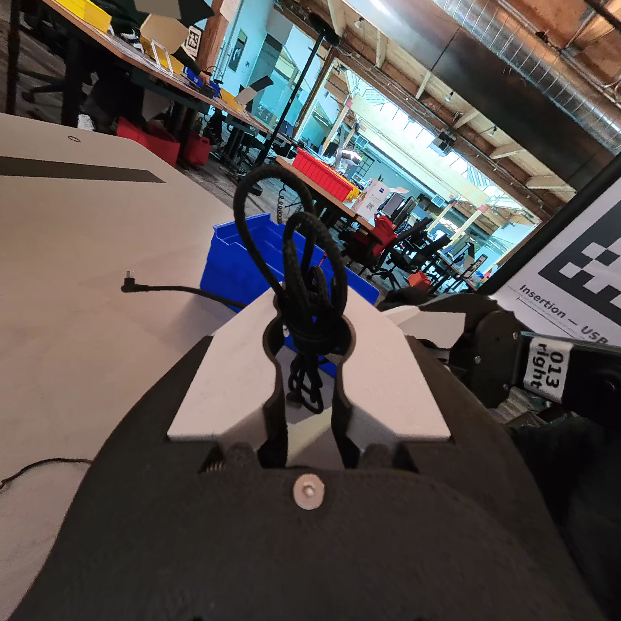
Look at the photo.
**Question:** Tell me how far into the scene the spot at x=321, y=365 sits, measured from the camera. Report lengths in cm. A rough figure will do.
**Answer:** roughly 41cm

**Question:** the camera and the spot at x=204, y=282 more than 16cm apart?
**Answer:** yes

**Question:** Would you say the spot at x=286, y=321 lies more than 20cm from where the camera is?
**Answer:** no

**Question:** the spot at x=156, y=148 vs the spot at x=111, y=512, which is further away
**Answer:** the spot at x=156, y=148

